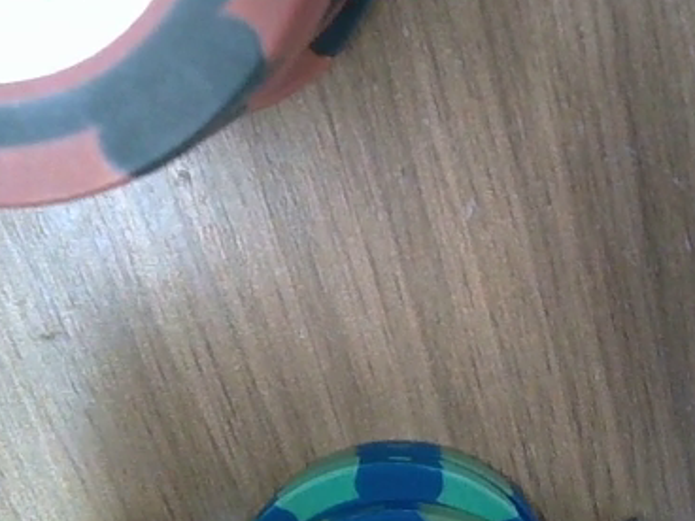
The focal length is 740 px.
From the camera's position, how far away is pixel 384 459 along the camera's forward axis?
85mm

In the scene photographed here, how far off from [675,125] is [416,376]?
0.134ft

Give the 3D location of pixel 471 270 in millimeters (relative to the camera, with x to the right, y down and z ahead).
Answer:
(14, 1, 85)

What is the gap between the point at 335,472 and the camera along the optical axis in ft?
0.276

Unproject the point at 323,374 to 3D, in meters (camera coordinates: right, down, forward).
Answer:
(-0.003, 0.014, 0.088)

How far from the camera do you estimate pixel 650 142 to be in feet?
0.270

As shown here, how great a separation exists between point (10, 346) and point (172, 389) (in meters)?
0.020

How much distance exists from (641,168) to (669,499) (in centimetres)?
4.2

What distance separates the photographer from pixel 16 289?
0.088m

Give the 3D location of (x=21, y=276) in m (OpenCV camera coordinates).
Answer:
(-0.038, 0.002, 0.087)

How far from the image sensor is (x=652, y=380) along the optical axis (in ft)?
0.286

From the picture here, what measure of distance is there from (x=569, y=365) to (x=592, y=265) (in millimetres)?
12

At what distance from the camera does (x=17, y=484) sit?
0.092 m

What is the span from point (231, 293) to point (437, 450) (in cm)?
3.1

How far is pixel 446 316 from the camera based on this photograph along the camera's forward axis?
0.087m

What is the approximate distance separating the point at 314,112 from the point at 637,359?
0.048 meters

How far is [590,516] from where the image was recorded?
0.091m

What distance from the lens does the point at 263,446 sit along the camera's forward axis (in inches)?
3.56
